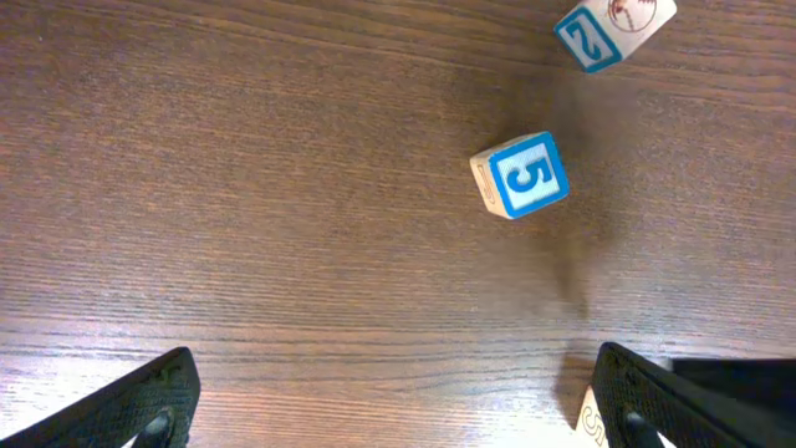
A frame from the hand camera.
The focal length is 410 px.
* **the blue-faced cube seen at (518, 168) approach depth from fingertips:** 3.8 inches
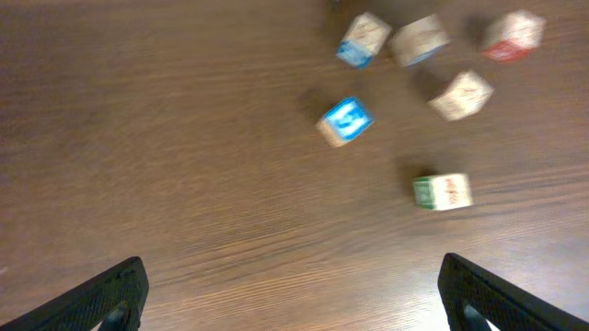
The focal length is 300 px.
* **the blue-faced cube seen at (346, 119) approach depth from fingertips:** 7.1 inches
